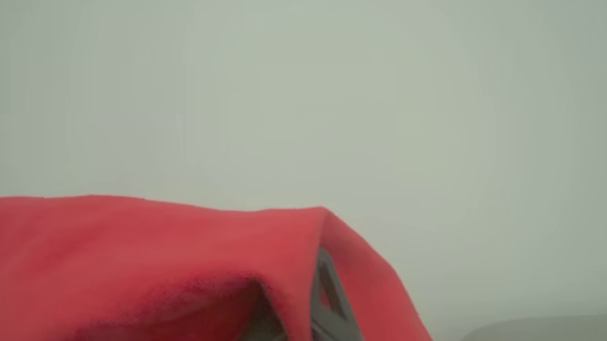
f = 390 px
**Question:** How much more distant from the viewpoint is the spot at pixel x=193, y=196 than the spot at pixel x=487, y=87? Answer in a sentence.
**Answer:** That's about 8.5 cm.

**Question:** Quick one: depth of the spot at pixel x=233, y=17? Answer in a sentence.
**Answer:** I'd estimate 55.4 cm.

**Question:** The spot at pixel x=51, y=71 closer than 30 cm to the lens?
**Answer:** no

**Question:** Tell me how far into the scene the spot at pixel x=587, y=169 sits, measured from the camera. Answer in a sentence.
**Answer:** It's roughly 54.4 cm from the lens.

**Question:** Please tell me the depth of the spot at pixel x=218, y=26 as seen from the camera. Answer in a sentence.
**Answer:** The spot at pixel x=218, y=26 sits about 55.8 cm away.

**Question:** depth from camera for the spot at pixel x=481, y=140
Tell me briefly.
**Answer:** 55.3 cm, roughly.

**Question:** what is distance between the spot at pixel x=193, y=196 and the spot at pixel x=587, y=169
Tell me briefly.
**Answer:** Straight line: 58.2 cm.

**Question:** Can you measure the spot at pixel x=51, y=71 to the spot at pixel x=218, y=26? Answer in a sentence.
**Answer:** The distance is about 27.6 cm.

